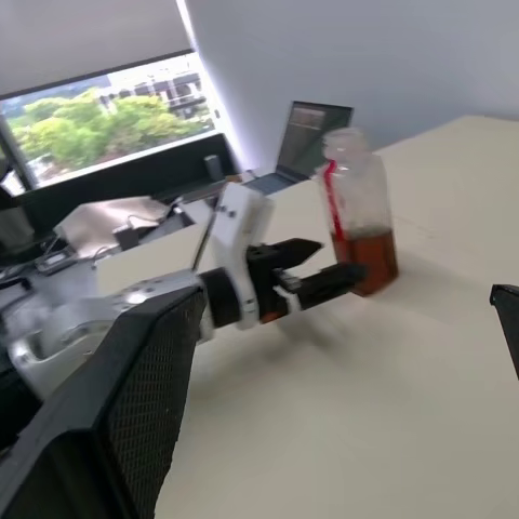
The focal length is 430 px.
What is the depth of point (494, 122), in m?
0.805
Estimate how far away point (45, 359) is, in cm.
26.6
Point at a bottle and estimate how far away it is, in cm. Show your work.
Position in the image: (357, 222)
Opposite edges: (341, 129), (377, 291)
Size in the image = sqrt((377 - 341)^2 + (291 - 129)^2) = 166 px
True size: about 16.2 cm
Distance from the camera = focal length * true size / size in the image = 430 * 16.2 / 166 = 42.0 cm
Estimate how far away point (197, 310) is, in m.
0.098
